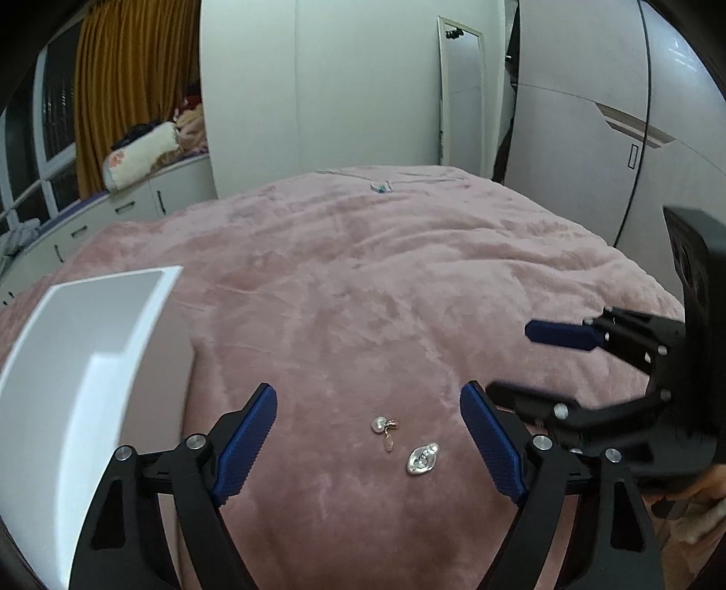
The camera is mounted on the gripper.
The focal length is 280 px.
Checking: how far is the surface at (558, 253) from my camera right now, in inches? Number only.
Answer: 15.0
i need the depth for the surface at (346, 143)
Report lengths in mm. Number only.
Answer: 1132
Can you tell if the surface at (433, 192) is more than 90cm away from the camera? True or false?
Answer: False
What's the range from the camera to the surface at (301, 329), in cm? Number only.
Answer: 27.3
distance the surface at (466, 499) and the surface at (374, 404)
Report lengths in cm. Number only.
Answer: 10.7
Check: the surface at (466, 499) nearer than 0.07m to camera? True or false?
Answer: False
